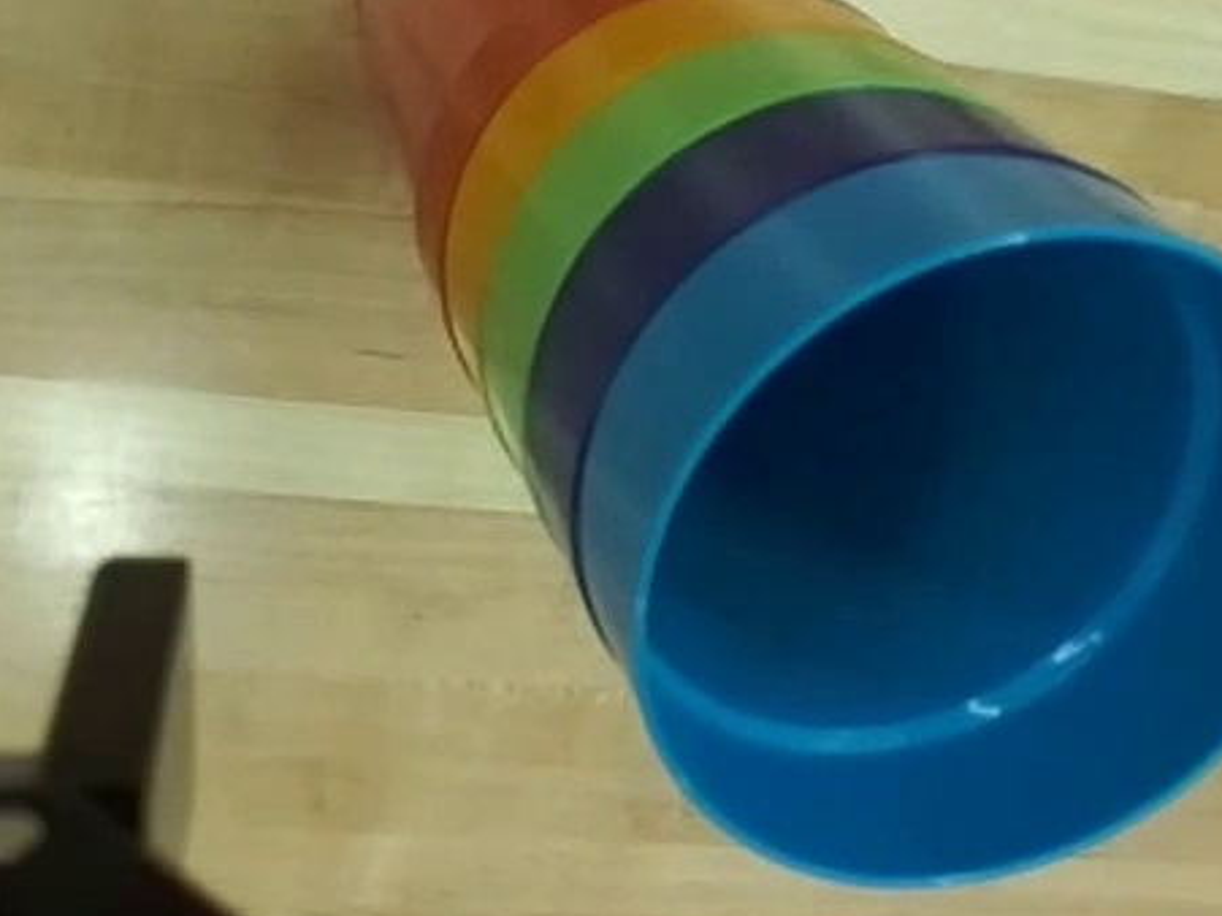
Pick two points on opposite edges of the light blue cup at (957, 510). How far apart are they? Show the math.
Actual size ~ 9.0 cm
Edges: (744, 842), (1150, 211)
Apparent size = sqrt((1150 - 744)**2 + (842 - 211)**2) = 750 px
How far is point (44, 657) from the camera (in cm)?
51.5
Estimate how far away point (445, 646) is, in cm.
53.4
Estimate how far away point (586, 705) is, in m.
0.55
